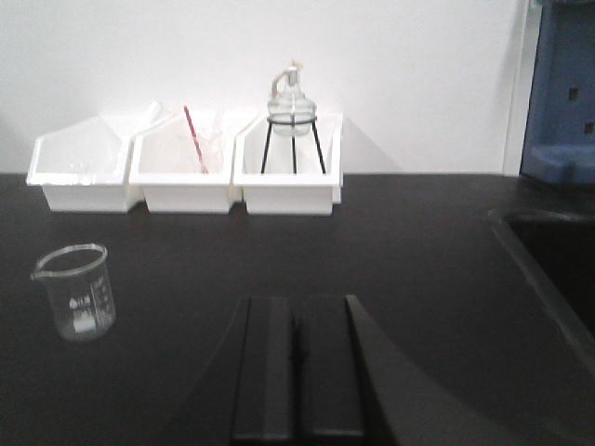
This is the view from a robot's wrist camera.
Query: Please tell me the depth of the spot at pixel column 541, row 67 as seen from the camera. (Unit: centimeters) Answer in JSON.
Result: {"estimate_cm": 77.1}
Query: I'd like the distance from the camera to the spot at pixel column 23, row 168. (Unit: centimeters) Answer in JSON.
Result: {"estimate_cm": 96.9}
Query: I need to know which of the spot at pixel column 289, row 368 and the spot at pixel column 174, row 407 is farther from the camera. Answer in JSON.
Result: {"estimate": "spot at pixel column 174, row 407"}
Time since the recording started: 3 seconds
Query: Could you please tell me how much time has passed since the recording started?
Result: 3 seconds have passed since the recording started.
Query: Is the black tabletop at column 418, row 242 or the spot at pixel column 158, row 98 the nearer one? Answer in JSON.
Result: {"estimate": "black tabletop at column 418, row 242"}
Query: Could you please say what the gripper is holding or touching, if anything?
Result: The gripper doesn't appear to be holding or touching anything.
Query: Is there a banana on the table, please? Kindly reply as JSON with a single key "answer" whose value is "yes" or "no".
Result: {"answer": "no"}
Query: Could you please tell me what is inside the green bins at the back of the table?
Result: The bins at the back are actually white, and one of them has a thin red item in it.
